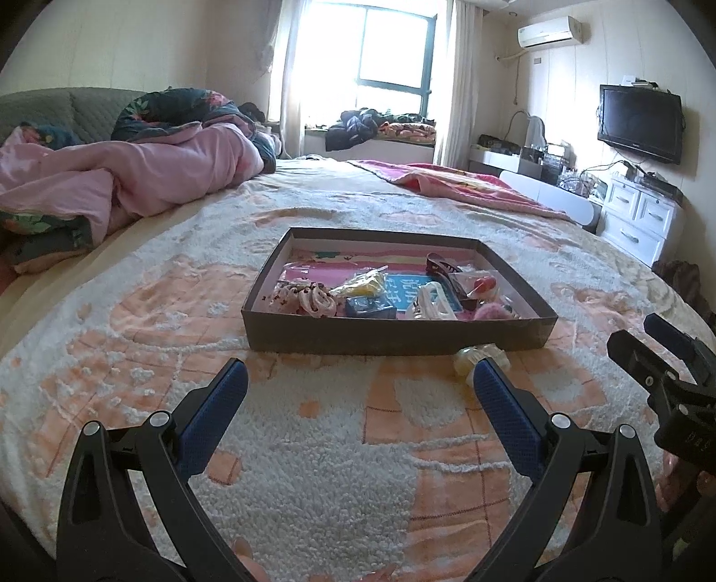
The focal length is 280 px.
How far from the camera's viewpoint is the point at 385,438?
16.0 centimetres

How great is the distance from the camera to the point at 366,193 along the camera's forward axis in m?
0.784

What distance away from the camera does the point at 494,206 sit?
0.863 m

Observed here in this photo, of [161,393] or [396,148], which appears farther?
[396,148]

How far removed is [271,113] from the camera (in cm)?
221.1

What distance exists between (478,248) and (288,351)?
0.336 metres

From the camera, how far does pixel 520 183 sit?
195.6 centimetres

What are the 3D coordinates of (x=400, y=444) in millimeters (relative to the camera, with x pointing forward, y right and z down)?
(157, 27, 97)

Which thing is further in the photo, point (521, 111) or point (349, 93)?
point (349, 93)

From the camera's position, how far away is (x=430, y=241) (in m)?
0.422

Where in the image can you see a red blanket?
(472, 188)

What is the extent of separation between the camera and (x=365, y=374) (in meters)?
0.212

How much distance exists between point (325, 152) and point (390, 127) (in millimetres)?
743

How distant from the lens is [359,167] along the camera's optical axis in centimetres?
141.2

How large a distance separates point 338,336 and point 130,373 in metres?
0.188

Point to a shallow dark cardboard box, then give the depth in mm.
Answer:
(395,337), 223 mm

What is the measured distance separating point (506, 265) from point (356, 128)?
2694 mm

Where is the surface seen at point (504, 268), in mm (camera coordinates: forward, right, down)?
(345, 201, -30)

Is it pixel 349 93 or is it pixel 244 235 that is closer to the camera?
pixel 244 235
